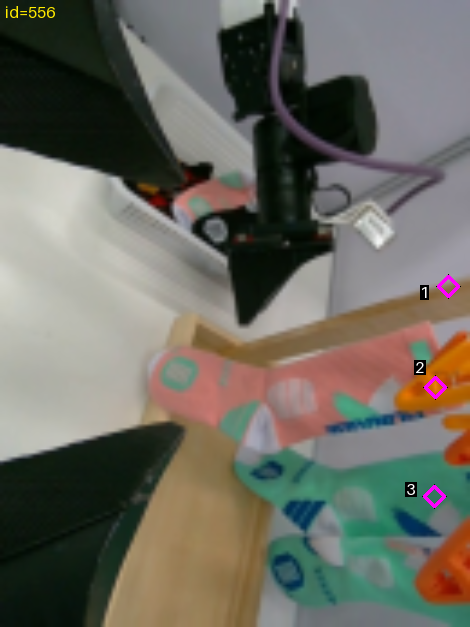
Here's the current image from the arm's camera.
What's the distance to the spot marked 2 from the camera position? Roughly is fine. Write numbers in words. twenty-seven centimetres
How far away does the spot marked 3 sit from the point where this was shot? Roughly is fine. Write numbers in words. forty centimetres
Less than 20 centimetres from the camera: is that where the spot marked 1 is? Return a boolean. false
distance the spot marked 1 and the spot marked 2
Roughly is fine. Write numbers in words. sixteen centimetres
